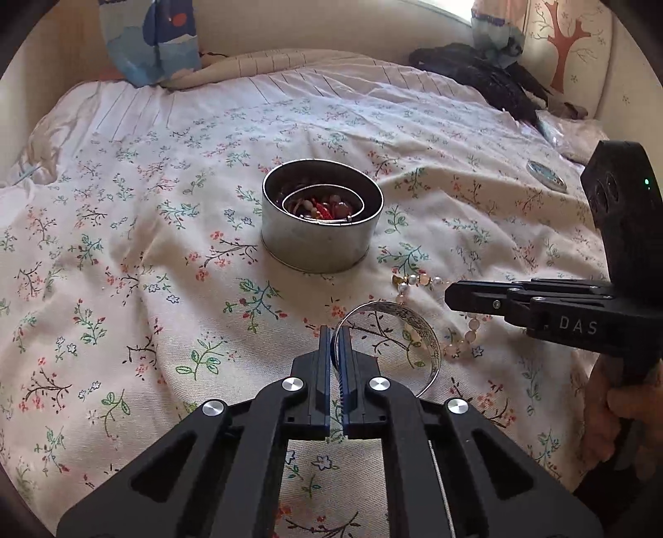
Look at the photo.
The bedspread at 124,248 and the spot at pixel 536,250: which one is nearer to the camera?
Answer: the bedspread at 124,248
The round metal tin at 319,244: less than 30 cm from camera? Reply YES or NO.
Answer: YES
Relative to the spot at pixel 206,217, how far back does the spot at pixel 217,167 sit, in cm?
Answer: approximately 4.4 cm
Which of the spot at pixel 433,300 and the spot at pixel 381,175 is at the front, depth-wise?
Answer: the spot at pixel 433,300
